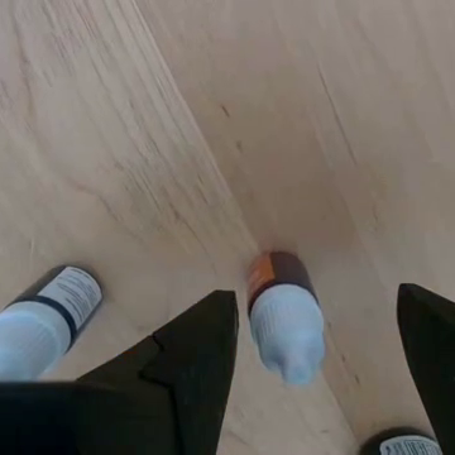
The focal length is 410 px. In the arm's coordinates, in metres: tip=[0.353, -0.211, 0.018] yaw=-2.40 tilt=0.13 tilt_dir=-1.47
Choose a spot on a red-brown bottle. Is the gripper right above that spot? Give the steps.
Red-brown bottle: at (283, 315)
Spot straight below the gripper: (317, 293)
Offset right in the image: about -0.011 m
Offset up in the image: about -0.003 m
Image right, in the arm's axes = (cos(yaw), sin(yaw)) = (cos(-2.40), sin(-2.40)) = (-0.737, -0.675)
Image up, in the arm's axes = (-sin(yaw), cos(yaw)) = (0.675, -0.737)
Move = offset right * image right + offset up * image up = -0.011 * (-0.737, -0.675) + (-0.003) * (0.675, -0.737) = (0.006, 0.010) m
New position = tip + move = (0.353, -0.211) + (0.006, 0.010) = (0.359, -0.201) m
Length of the move = sqrt(0.006^2 + 0.010^2) = 0.012 m
Lined up (within 0.02 m)? 0.012 < 0.02, so yes
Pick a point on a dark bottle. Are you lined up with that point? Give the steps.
Dark bottle: at (33, 330)
Spot straight below the gripper: (317, 293)
Offset right in the image: about -0.073 m
Offset up in the image: about -0.005 m
Image right, in the arm's axes = (cos(yaw), sin(yaw)) = (cos(-2.40), sin(-2.40)) = (-0.737, -0.675)
Image up, in the arm's axes = (-sin(yaw), cos(yaw)) = (0.675, -0.737)
Move = offset right * image right + offset up * image up = -0.073 * (-0.737, -0.675) + (-0.005) * (0.675, -0.737) = (0.050, 0.053) m
New position = tip + move = (0.353, -0.211) + (0.050, 0.053) = (0.403, -0.158) m
Length of the move = sqrt(0.050^2 + 0.053^2) = 0.073 m
Lined up (within 0.02 m)? 0.073 >= 0.02, so no
